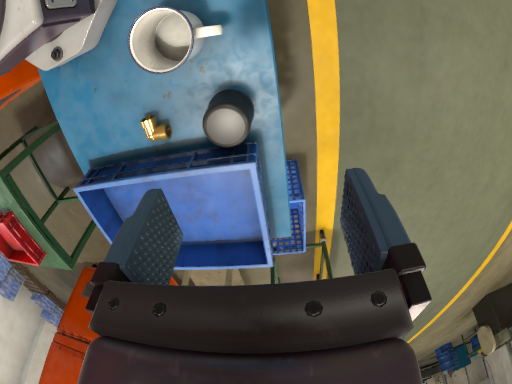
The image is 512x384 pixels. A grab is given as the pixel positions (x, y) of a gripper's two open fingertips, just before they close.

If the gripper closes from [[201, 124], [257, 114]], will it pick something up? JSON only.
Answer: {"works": true}

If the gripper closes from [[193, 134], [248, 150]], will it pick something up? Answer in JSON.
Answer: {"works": false, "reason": "slips"}

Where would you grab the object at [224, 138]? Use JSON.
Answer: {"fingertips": [[200, 108], [257, 126]]}

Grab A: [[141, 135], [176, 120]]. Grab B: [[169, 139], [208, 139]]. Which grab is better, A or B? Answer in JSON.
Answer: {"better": "A", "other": "finger_hits_object"}

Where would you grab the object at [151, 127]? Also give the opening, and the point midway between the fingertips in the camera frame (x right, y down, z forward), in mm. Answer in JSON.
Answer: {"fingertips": [[136, 128], [182, 125]], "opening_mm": 88, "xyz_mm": [-168, -113, 389]}

